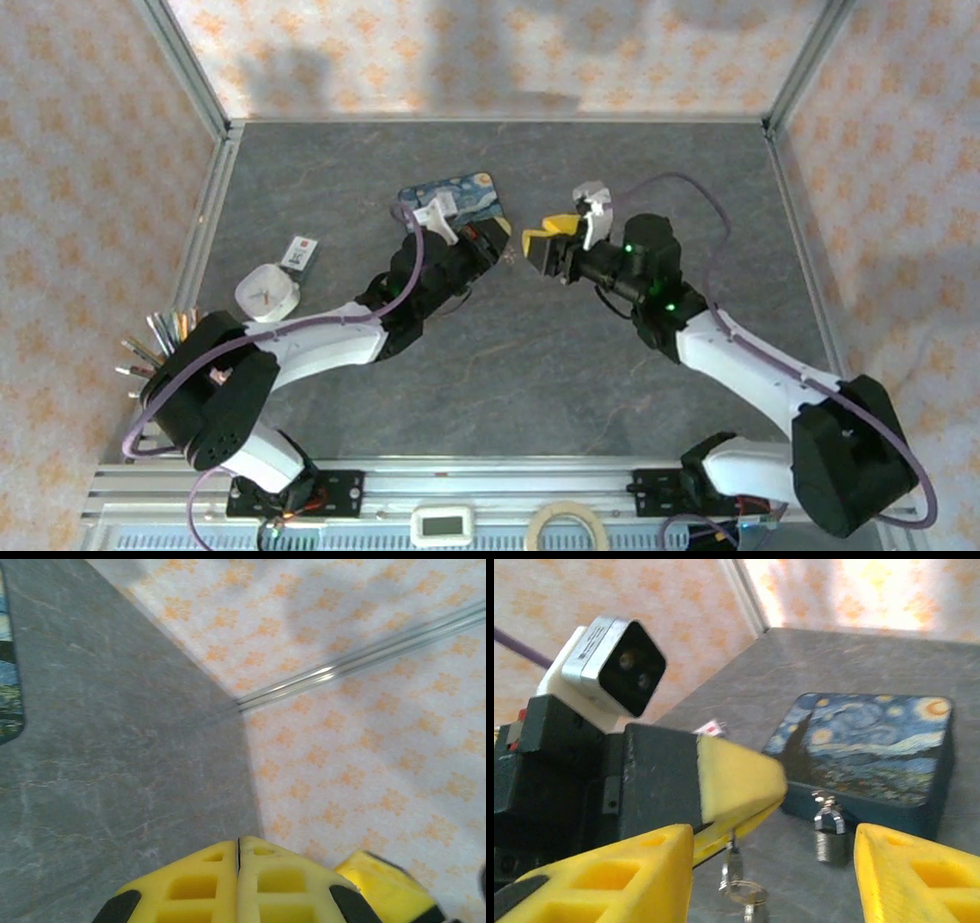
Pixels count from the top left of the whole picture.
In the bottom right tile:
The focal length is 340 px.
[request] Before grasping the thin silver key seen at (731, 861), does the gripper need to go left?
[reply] yes
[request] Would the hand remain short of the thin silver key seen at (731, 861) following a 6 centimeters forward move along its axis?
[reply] no
